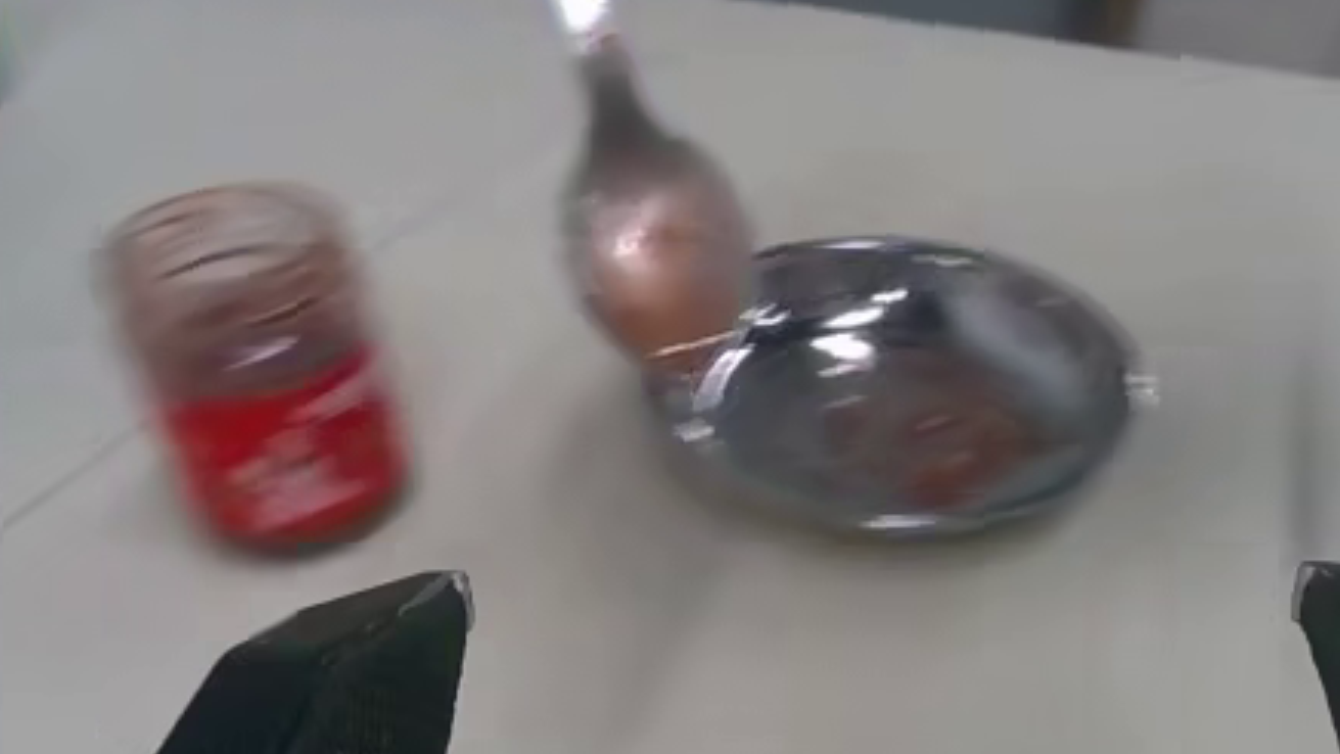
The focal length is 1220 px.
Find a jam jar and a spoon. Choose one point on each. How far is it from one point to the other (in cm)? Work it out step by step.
Jam jar: pixel (231, 280), depth ≈ 26.8 cm
Spoon: pixel (654, 225), depth ≈ 19.2 cm
Gap across the image ≈ 10.3 cm
Depth gap = 26.8 - 19.2 = 7.6 cm
Straight-line distance = sqrt(gap across the image^2 + depth gap^2) = sqrt(10.3^2 + 7.6^2) = 12.8 cm
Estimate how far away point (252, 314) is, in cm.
26.7
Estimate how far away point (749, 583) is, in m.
0.301
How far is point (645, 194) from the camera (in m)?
0.193
